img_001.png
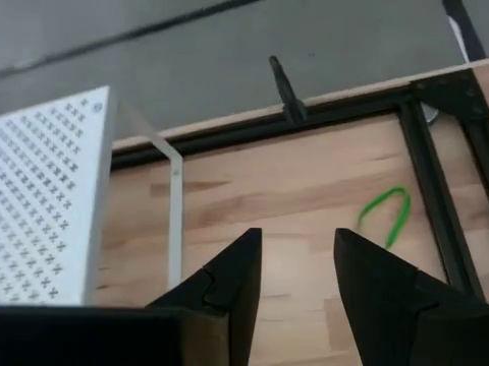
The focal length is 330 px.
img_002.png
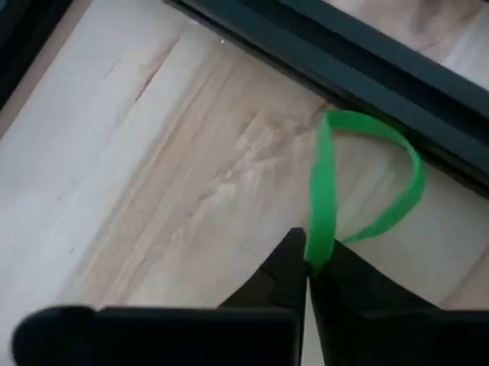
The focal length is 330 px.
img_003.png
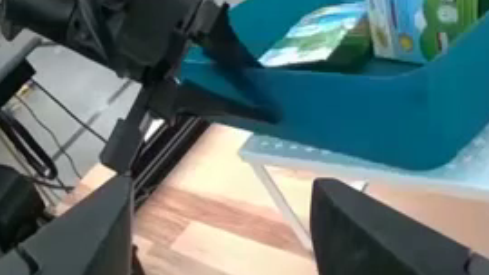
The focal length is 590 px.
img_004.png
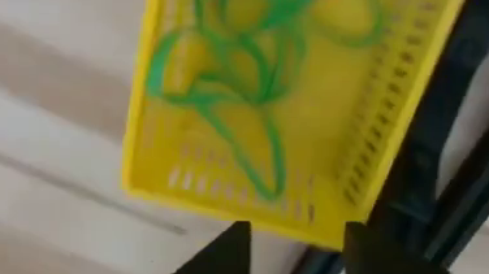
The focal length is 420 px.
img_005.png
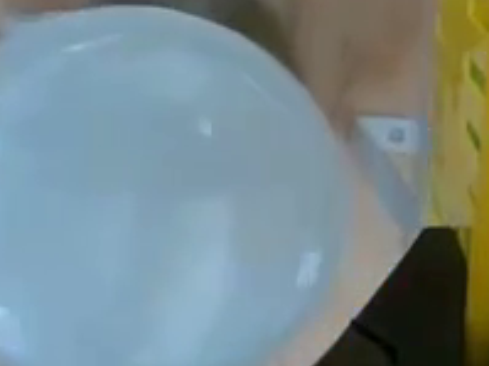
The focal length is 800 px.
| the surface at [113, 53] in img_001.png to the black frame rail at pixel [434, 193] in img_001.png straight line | 189 centimetres |
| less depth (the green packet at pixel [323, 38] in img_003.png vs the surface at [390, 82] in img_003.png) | the surface at [390, 82] in img_003.png |
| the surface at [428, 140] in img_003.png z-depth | 37 centimetres |
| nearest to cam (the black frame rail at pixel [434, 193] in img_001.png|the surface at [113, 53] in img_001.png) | the black frame rail at pixel [434, 193] in img_001.png |
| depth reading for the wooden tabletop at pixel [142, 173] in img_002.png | 14 centimetres |
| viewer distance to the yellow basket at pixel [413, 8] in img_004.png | 19 centimetres |
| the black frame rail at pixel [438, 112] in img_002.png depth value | 9 centimetres |
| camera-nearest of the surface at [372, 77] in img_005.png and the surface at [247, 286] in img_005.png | the surface at [247, 286] in img_005.png |
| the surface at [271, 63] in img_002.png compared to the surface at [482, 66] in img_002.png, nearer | the surface at [482, 66] in img_002.png |
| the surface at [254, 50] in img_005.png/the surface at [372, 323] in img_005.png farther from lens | the surface at [254, 50] in img_005.png |
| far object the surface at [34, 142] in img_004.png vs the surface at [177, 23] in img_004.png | the surface at [34, 142] in img_004.png |
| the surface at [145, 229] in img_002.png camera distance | 13 centimetres |
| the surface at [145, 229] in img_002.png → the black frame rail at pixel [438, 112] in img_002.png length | 11 centimetres |
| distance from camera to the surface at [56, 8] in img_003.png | 38 centimetres |
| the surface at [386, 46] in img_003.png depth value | 47 centimetres |
